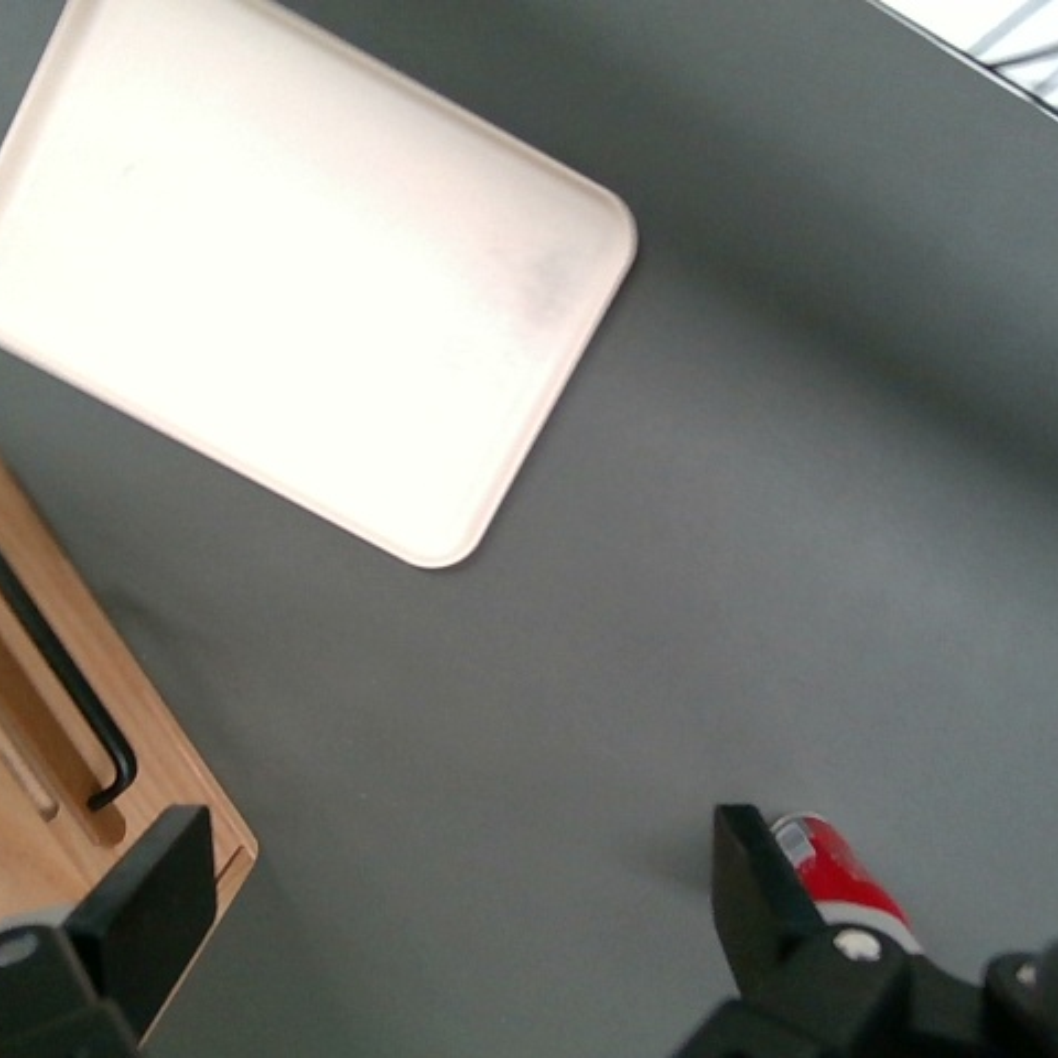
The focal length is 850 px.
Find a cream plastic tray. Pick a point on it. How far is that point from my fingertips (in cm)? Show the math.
Where the fingertips would meet: pixel (454, 821), depth: about 15.5 cm
Cream plastic tray: pixel (239, 230), depth: about 54.0 cm
Ahead = object depth - fingertip depth = 54.0 - 15.5 = 38.5 cm
Right of the fingertips: about -16.2 cm
Down from the fingertips: about -24.5 cm
Straight-line distance = sqrt(ahead^2 + right^2 + down^2) = sqrt(38.5^2 + (-16.2)^2 + (-24.5)^2) = 48.4 cm
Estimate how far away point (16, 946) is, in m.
0.098
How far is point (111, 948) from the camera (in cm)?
10.7
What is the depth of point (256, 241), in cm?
54.1
